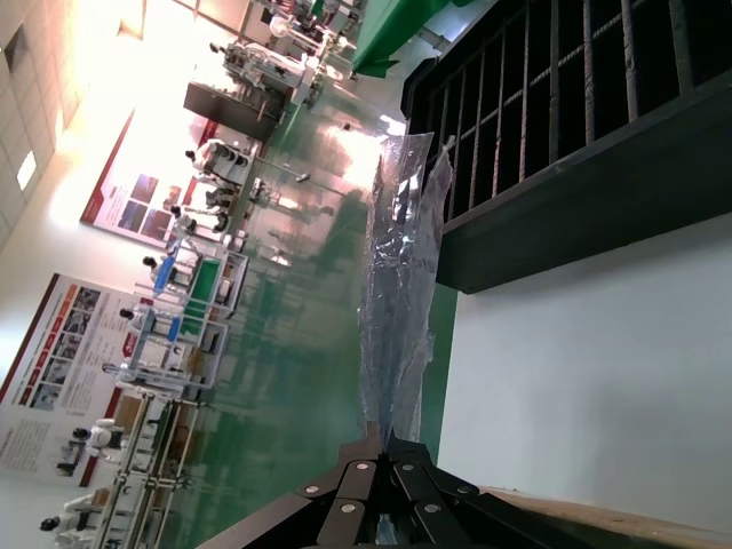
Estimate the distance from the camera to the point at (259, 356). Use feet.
16.4
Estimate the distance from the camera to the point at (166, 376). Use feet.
19.9
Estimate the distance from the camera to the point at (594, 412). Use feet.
1.4
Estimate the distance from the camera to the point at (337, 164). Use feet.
15.0
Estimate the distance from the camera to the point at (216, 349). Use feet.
21.1
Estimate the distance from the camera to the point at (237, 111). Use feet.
24.1
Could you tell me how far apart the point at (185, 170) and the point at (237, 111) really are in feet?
4.3
